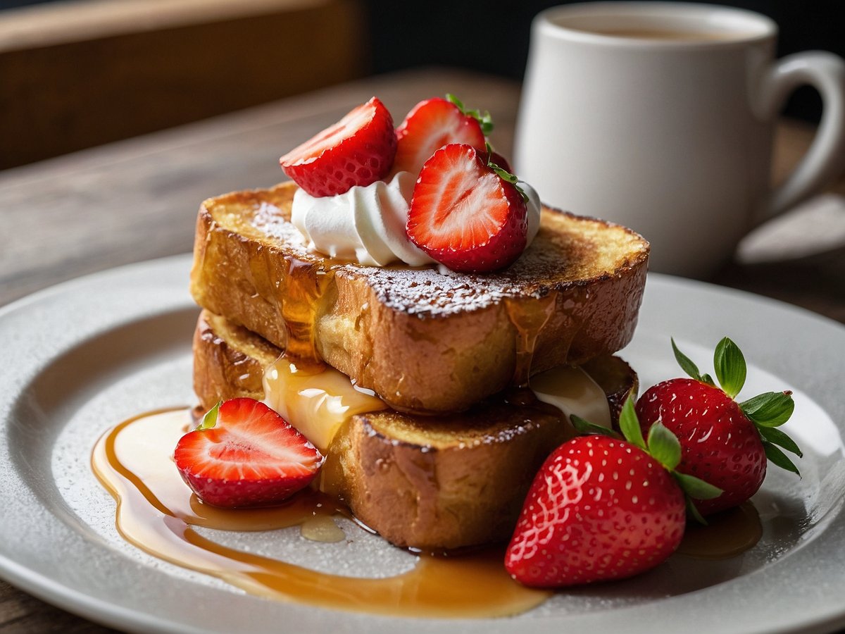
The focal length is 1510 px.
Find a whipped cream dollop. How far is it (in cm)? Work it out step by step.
Pixel: (373, 222)
Endpoints: (294, 225), (539, 215)
Apparent size = sqrt((539 - 294)**2 + (225 - 215)**2) = 245 px
Real size ~ 6.2 cm
Depth = focal length * real size / apparent size = 1510 * 6.2 / 245 = 38.2 cm
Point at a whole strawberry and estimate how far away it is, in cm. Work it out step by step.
Pixel: (603, 508)
Endpoints: (511, 573), (679, 455)
Apparent size = sqrt((679 - 511)**2 + (573 - 455)**2) = 205 px
Real size ~ 4.4 cm
Depth = focal length * real size / apparent size = 1510 * 4.4 / 205 = 32.4 cm
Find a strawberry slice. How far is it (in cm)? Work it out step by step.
Pixel: (246, 456)
Endpoints: (173, 454), (322, 459)
Apparent size = sqrt((322 - 173)**2 + (459 - 454)**2) = 149 px
Real size ~ 3.6 cm
Depth = focal length * real size / apparent size = 1510 * 3.6 / 149 = 36.5 cm
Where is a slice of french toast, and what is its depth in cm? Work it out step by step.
Pixel: (421, 304)
Endpoints: (191, 284), (634, 321)
Apparent size = sqrt((634 - 191)**2 + (321 - 284)**2) = 445 px
Real size ~ 11.1 cm
Depth = focal length * real size / apparent size = 1510 * 11.1 / 445 = 37.7 cm
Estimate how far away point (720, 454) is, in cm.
34.6
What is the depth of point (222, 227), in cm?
40.5
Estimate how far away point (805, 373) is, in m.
0.421
